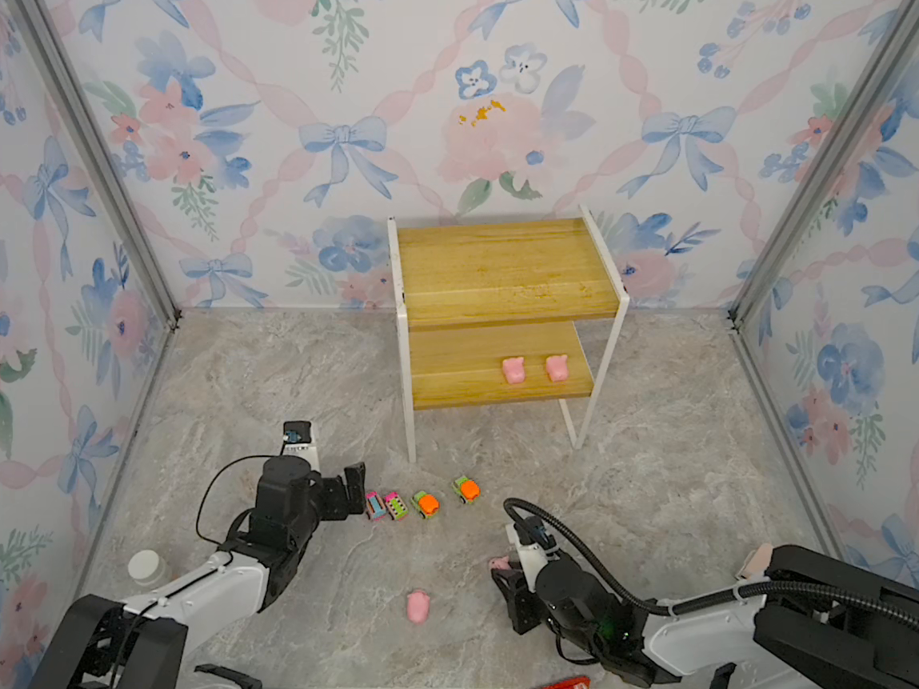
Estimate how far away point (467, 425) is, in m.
1.060
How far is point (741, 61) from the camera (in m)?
0.877
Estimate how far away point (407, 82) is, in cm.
90.8
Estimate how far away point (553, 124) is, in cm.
94.9
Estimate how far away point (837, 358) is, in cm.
98.7
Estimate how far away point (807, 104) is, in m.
0.923
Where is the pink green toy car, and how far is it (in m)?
(397, 509), 0.924 m
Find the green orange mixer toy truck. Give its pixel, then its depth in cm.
(425, 502), 93.1 cm
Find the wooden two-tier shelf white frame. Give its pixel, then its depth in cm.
(489, 309), 77.3 cm
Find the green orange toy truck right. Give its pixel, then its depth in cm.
(468, 490), 94.6 cm
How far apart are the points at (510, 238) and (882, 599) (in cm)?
58.6
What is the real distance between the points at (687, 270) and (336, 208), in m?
0.693
